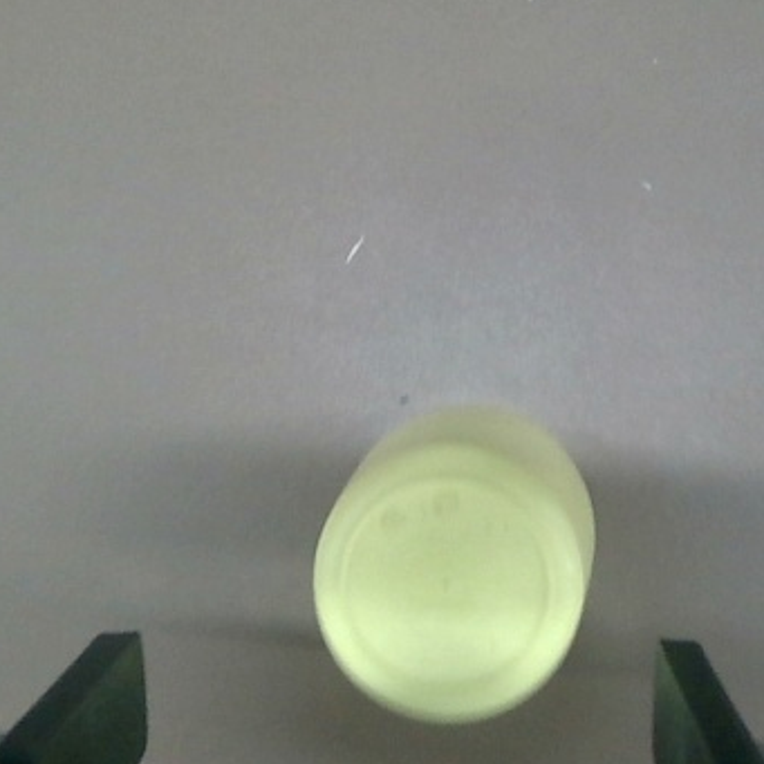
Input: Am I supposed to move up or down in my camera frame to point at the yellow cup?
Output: Up
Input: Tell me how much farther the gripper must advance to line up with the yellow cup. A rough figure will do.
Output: 1 centimetre
